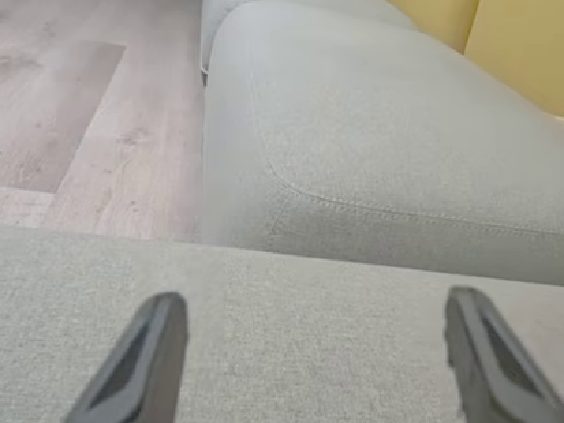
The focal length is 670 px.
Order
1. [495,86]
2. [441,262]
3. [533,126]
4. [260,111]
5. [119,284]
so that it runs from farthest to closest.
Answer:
[495,86], [533,126], [260,111], [441,262], [119,284]

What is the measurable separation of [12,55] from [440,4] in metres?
1.227

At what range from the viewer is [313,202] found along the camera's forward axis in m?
0.658

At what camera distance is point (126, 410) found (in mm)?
80

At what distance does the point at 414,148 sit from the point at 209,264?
1.308 ft

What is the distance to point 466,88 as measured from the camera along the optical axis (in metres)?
1.097

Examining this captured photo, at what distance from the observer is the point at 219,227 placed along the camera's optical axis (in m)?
0.761

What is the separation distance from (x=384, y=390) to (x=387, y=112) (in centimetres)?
56.8

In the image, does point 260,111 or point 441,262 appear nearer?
point 441,262

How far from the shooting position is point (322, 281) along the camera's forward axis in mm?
426

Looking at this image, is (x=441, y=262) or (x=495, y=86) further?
(x=495, y=86)

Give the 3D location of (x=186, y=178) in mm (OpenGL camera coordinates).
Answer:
(-201, 69, -1434)

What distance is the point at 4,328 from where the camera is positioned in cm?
32.0

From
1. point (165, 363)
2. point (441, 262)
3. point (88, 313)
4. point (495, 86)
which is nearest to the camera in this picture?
point (165, 363)

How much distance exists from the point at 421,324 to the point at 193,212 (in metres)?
0.945

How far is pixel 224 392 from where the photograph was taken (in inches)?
11.79

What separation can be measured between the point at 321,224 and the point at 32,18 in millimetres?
2123

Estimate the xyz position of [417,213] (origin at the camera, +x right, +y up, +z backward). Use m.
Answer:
(0.136, -0.003, -0.668)

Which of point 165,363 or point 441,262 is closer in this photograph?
point 165,363

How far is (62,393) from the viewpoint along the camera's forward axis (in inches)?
11.12

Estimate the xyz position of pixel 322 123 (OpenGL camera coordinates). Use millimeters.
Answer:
(48, 101, -782)

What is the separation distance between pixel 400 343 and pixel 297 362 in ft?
0.221

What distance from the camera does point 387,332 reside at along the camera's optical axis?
372 mm
